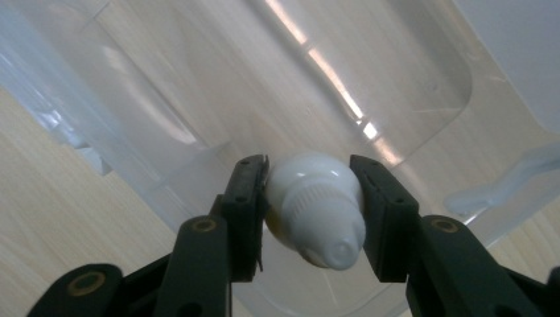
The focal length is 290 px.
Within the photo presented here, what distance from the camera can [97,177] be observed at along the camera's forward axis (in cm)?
20.8

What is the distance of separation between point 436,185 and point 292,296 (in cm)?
14.1

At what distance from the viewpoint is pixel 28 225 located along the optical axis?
0.698 ft

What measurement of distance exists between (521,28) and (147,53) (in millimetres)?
259

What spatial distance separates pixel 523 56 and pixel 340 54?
13.1cm

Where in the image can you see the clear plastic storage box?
(408, 99)

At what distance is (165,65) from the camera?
0.645 ft

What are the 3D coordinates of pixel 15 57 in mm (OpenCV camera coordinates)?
(-97, -38, 105)

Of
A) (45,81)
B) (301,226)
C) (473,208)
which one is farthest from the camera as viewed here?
(473,208)

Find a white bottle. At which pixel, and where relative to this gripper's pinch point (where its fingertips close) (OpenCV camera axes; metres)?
(316, 210), offset (0.001, 0.005, -0.039)

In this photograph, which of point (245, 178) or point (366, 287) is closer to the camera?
point (245, 178)

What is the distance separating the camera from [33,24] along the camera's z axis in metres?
0.190

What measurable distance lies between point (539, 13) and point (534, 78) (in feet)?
0.141

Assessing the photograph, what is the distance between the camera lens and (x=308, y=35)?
0.641 ft

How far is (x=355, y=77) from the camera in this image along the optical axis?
0.660ft

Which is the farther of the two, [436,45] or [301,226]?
[436,45]

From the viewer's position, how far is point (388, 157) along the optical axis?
212 millimetres

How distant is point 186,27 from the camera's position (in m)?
0.193

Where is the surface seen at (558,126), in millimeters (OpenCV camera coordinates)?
(207, -25, 211)
